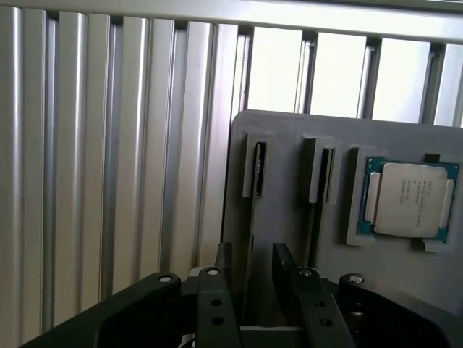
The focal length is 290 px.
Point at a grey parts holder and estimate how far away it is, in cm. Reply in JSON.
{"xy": [311, 166], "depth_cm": 15.6}
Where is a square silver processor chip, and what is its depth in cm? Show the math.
Pixel: (412, 188)
Edges: (404, 236), (416, 165)
Size in pixels = √((416 - 404)² + (236 - 165)²) = 72 px
Physical size ≈ 4.2 cm
Depth = focal length × physical size / size in pixels = 290 × 4.2 / 72 = 16.9 cm
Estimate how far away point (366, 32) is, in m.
0.174
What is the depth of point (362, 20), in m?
0.174
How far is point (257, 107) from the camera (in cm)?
17.9
